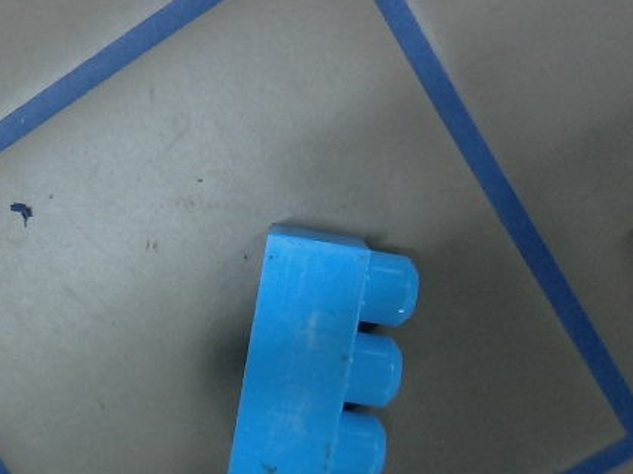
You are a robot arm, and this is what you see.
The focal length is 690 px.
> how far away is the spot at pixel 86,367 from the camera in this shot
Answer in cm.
27.4
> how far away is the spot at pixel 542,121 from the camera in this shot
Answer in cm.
26.6
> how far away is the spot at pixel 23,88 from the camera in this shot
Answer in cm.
26.0
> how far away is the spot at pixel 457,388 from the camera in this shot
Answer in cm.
27.9
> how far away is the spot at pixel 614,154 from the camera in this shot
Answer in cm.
26.9
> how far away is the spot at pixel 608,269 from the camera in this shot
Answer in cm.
27.4
